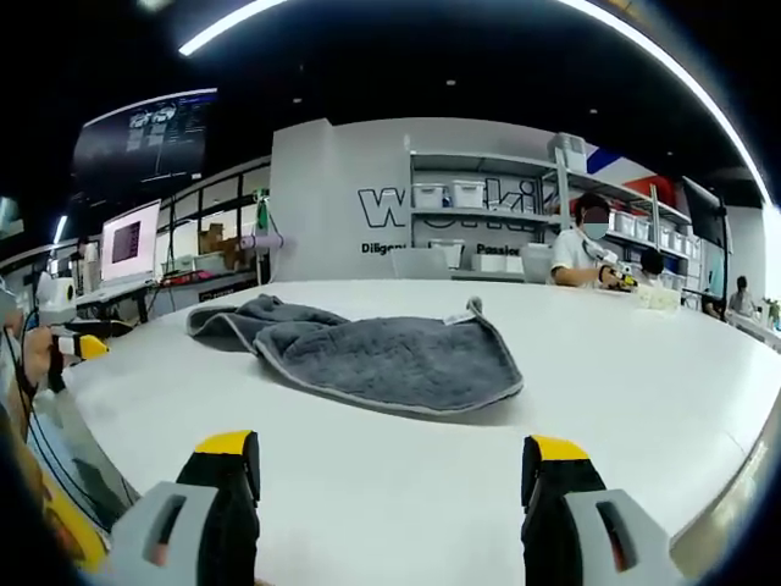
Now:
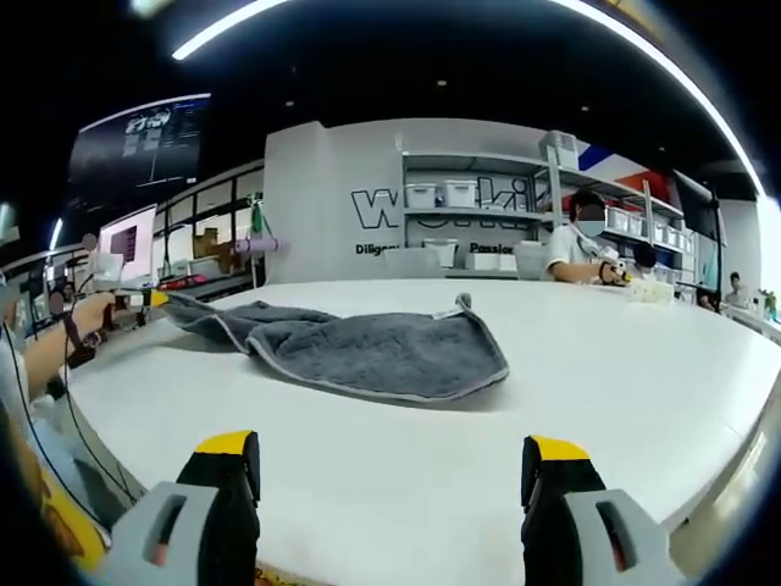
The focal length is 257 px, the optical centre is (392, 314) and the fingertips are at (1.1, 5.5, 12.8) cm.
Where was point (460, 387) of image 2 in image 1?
[473, 400]
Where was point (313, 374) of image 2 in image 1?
[320, 380]
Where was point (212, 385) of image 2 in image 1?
[216, 387]
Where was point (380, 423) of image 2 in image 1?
[389, 436]
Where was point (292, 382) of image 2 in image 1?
[298, 389]
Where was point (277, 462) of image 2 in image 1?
[278, 468]
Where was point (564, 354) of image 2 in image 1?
[575, 364]
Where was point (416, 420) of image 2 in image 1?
[425, 431]
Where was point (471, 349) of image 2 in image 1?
[483, 358]
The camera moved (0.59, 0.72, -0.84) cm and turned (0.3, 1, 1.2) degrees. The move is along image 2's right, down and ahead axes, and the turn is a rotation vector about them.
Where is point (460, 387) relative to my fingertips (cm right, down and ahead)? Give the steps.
Same point in image 1: (473, 400)
Lens distortion: too large to triangulate
Estimated depth ≈ 21.0 cm
Right of the camera ≈ 5.9 cm
Down from the camera ≈ 6.3 cm
From the fingertips = (right, down, depth) - fingertips = (5.9, 6.3, 21.0) - (1.1, 5.5, 12.8) = (4.8, 0.8, 8.2) cm
Between the fingers? no
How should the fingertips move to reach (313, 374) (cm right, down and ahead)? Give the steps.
Same point in image 1: (320, 380)
Lens distortion: small
With the camera's turn undone = (320, 380) rotated by (-0.3, -1, -1.2) degrees = (316, 383)
Disparity in y = 383 - 374 = 9 px, too small to triangulate
Estimated depth ≈ 24.9 cm
Right of the camera ≈ -8.1 cm
Down from the camera ≈ 6.1 cm
From the fingertips = (right, down, depth) - fingertips = (-8.1, 6.1, 24.9) - (1.1, 5.5, 12.8) = (-9.2, 0.6, 12.1) cm
Between the fingers? no
